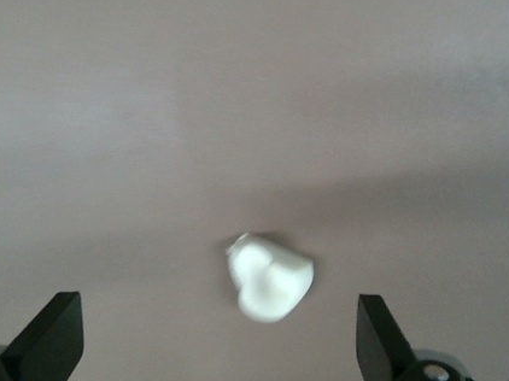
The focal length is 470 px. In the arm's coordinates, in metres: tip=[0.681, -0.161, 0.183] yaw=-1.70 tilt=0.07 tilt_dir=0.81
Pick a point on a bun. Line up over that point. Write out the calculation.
Bun: pixel (269, 275)
Spot straight below the gripper: (250, 217)
Error right in the picture ≈ 0.014 m
Error up in the picture ≈ -0.036 m
Picture right, in the arm's axes = (cos(yaw), sin(yaw)) = (cos(-1.70), sin(-1.70)) = (-0.129, -0.992)
Picture up, in the arm's axes = (-sin(yaw), cos(yaw)) = (0.992, -0.129)
Move = error right × picture right + error up × picture up = 0.014 × (-0.129, -0.992) + (-0.036) × (0.992, -0.129) = (-0.038, -0.009) m
Target = tip + move = (0.681, -0.161) + (-0.038, -0.009) = (0.643, -0.170) m
Length of the move = √((-0.038)² + (-0.009)²) = 0.039 m
Lined up already (within 0.02 m)? 0.039 ≥ 0.02, so no
